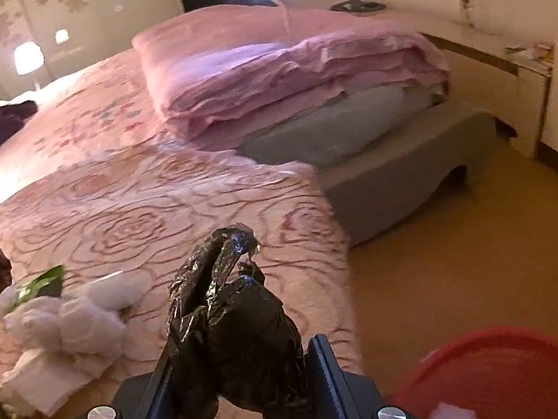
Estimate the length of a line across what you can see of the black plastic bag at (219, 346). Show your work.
Actual size: about 3.7 cm
Opposite edges: (172, 356), (298, 331)
Size in the image = sqrt((298 - 172)^2 + (356 - 331)^2) = 128 px
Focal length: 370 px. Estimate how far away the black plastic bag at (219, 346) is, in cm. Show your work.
Depth = focal length * actual size / size in the image = 370 * 3.7 / 128 = 10.7 cm
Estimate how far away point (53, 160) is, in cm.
96.1
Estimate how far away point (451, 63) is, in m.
1.375
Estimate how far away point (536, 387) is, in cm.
23.9
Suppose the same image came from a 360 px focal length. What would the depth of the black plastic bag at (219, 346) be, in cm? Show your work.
Depth = focal length * actual size / size in the image = 360 * 3.7 / 128 = 10.4 cm
